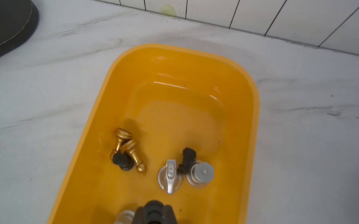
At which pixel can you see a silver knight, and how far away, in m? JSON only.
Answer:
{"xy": [170, 176], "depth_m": 0.182}

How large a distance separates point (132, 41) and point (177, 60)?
0.381ft

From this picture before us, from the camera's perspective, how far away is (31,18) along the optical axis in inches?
11.42

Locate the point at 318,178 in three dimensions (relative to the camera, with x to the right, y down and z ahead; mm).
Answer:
(159, 73, 240)

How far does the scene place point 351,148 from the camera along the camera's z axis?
0.836 feet

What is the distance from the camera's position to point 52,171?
0.225 metres

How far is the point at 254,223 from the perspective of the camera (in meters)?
0.220

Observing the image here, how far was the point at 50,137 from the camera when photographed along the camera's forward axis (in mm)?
239

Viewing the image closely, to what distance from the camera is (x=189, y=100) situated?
262 mm

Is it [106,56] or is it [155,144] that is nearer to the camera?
[155,144]

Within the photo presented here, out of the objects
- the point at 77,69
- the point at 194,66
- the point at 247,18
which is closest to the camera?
the point at 194,66

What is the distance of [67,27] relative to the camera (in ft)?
1.001

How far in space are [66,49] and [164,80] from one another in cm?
18.2

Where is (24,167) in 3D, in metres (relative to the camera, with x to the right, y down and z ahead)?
(-0.211, 0.071, 0.224)

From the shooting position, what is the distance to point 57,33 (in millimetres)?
300

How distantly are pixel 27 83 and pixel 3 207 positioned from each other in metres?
0.170

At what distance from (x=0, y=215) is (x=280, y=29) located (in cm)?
45.8

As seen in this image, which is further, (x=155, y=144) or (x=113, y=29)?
(x=113, y=29)

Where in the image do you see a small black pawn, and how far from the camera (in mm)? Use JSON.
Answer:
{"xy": [154, 223], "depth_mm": 86}
